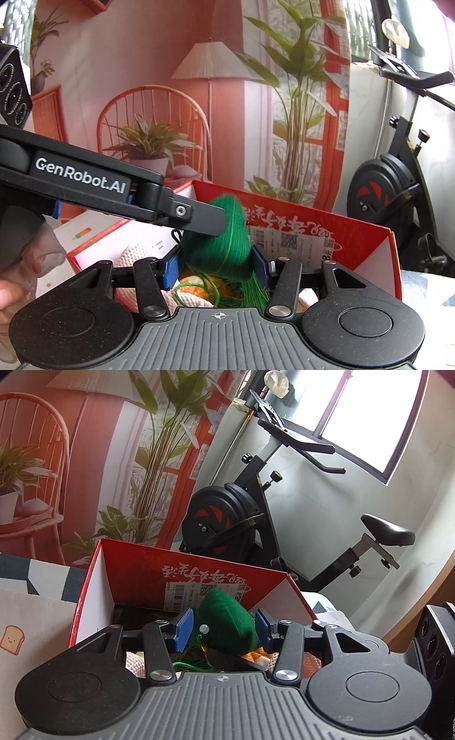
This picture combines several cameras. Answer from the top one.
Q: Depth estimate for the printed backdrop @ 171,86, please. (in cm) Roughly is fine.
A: The camera is 59 cm from the printed backdrop @ 171,86.
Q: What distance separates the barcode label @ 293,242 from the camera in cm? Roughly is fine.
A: About 28 cm.
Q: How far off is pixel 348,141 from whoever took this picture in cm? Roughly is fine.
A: Close to 97 cm.
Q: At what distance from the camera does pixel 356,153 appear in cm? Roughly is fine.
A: The depth is 100 cm.
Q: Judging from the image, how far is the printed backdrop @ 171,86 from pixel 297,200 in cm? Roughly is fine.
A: Looks like 61 cm.
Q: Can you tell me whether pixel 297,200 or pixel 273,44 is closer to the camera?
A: Should be pixel 273,44.
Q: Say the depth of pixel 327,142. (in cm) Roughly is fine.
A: Roughly 67 cm.
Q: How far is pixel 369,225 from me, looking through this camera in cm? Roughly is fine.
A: Estimated at 21 cm.
